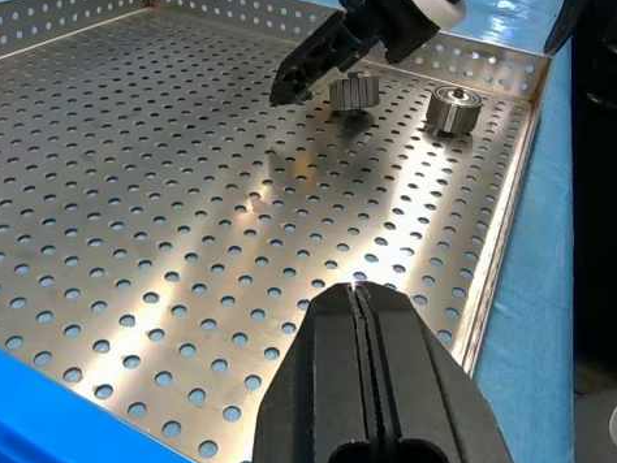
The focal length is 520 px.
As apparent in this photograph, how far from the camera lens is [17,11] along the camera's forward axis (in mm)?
372

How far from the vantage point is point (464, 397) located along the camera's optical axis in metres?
0.069

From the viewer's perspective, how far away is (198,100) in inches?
13.41

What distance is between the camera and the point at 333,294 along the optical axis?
0.093m

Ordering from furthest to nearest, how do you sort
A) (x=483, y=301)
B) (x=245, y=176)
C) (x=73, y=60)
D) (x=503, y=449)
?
1. (x=73, y=60)
2. (x=245, y=176)
3. (x=483, y=301)
4. (x=503, y=449)

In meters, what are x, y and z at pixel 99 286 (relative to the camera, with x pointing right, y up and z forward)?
(-0.083, -0.022, 0.205)

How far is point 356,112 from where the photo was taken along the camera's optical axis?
35.2 centimetres

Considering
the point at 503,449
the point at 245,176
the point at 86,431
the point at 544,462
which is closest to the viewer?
the point at 503,449

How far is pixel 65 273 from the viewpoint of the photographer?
8.20 inches

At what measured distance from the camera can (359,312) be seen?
8.7 centimetres

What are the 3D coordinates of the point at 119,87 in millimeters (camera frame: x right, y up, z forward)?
(-127, 97, 342)

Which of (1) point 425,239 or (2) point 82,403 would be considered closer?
(2) point 82,403

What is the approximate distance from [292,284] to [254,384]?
0.164ft

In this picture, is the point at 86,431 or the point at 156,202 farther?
the point at 156,202

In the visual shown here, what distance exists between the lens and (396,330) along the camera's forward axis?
0.080 m

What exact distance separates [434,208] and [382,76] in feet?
0.581

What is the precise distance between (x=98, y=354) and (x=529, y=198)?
231mm

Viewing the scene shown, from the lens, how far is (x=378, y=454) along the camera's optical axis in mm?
64

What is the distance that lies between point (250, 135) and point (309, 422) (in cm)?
26.4

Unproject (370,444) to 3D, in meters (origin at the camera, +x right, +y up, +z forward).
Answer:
(0.008, -0.026, 0.063)

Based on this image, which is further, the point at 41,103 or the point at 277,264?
the point at 41,103

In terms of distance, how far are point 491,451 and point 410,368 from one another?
0.048 feet

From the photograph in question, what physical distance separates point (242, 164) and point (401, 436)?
239 mm
